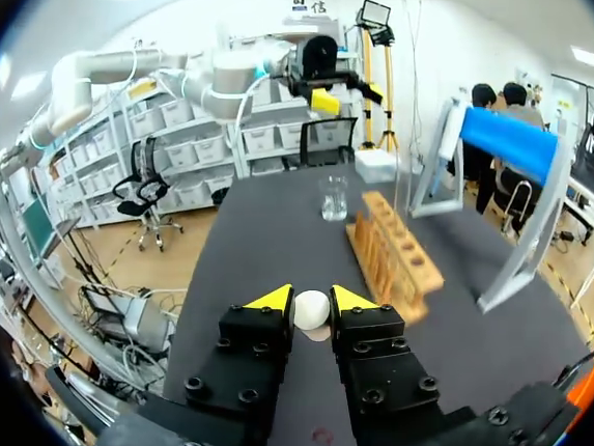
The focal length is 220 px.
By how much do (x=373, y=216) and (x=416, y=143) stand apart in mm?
2614

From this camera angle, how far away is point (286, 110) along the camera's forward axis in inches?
78.87

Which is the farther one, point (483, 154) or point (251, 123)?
point (251, 123)

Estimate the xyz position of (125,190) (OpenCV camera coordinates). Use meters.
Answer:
(-1.989, -0.331, 1.937)

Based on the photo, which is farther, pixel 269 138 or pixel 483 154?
pixel 269 138

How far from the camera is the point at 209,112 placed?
1.446 feet

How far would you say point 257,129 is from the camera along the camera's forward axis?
5.717 feet

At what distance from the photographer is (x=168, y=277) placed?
1452 millimetres

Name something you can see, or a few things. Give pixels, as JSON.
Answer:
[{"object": "small white stopper", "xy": [311, 311]}, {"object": "beaker", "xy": [335, 199]}, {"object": "rack", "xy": [392, 251]}]

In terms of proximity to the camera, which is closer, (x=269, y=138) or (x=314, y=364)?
(x=314, y=364)

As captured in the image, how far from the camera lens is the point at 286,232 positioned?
1.592ft

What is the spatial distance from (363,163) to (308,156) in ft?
3.131

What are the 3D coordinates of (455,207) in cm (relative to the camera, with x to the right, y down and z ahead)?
(40.6, -3.3, 45.5)

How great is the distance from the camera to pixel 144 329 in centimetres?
77.7

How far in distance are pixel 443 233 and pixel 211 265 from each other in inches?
19.42

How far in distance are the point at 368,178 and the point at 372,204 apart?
11.38 inches

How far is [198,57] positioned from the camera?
1367 mm

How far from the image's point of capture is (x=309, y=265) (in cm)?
39.4
